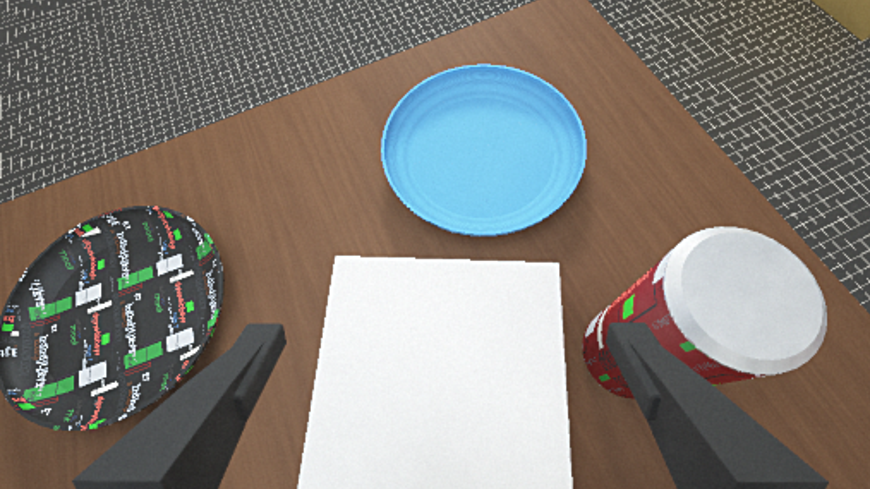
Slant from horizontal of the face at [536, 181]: 1°
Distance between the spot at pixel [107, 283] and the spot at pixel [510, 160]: 30cm
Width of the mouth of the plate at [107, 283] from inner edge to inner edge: 14cm
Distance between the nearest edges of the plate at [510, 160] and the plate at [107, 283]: 13cm
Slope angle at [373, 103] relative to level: 0°
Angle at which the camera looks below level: 67°
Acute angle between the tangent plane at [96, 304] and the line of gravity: 90°
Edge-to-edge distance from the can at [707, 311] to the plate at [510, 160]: 7cm
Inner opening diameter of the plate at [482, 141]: 14cm
